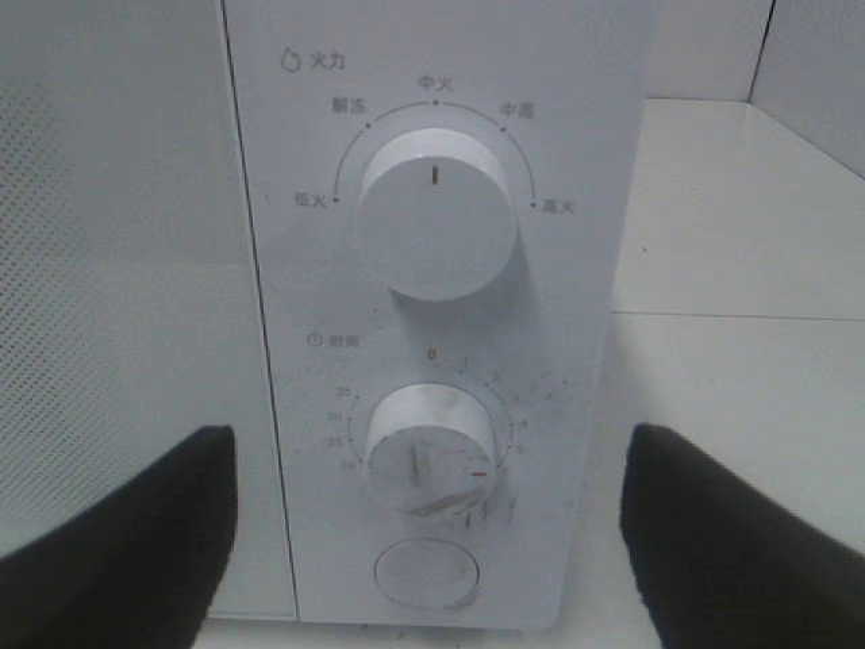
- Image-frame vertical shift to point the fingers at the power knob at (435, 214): up
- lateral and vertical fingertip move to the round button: 0.0 inches left / 3.9 inches down
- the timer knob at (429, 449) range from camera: 7.2 inches
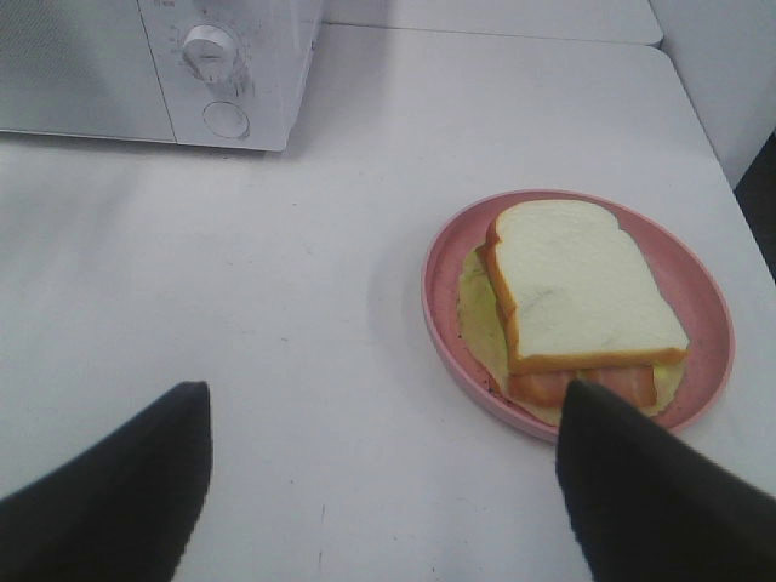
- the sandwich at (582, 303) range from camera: 15.0 inches
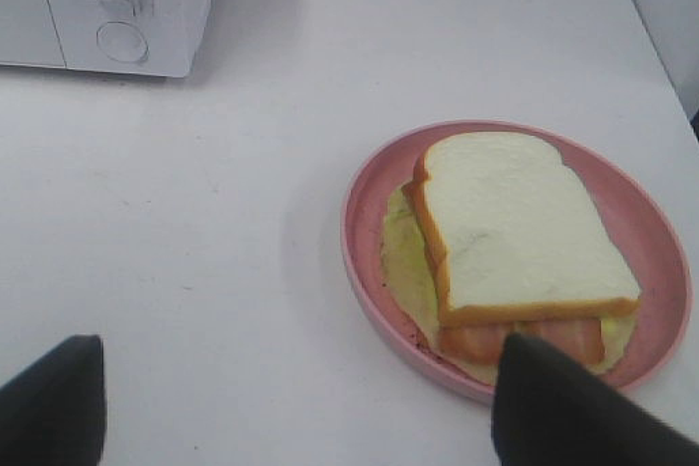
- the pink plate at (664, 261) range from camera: 16.5 inches
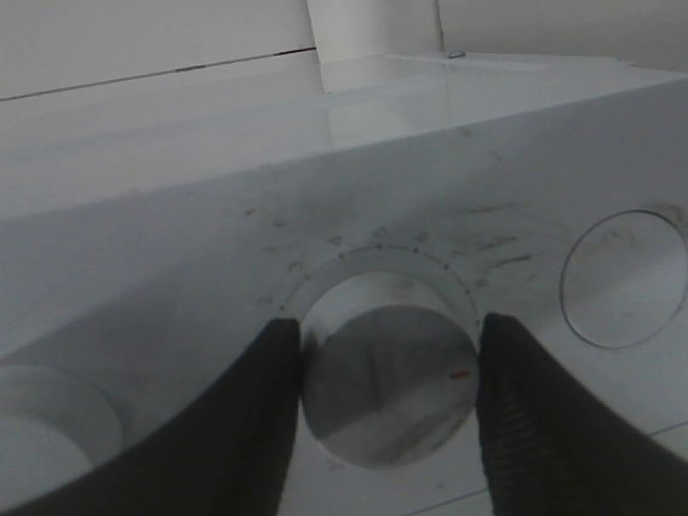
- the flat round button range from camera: 5.9 inches
